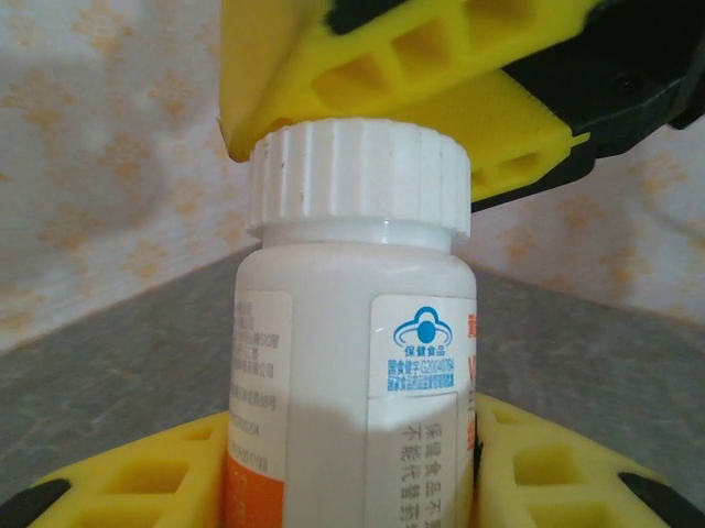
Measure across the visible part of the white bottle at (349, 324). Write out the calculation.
True size: about 4.1 cm
Endpoints: (233, 321), (475, 329)
Size in the image = sqrt((475 - 233)^2 + (329 - 321)^2) = 242 px
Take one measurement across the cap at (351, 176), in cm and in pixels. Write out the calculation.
True size: about 3.8 cm
Endpoints: (250, 176), (470, 177)
Size in the image = sqrt((470 - 250)^2 + (177 - 176)^2) = 220 px
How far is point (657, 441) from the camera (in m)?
0.344
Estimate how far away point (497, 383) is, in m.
0.401
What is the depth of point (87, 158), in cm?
43.9
